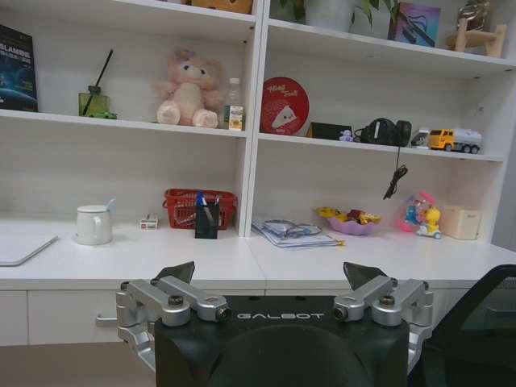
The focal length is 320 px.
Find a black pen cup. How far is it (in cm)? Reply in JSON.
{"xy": [206, 219], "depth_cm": 98.7}
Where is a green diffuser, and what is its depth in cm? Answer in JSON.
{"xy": [95, 101], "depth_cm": 108.0}
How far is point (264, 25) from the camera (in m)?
0.951
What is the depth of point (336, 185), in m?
1.343
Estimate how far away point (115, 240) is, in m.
0.907
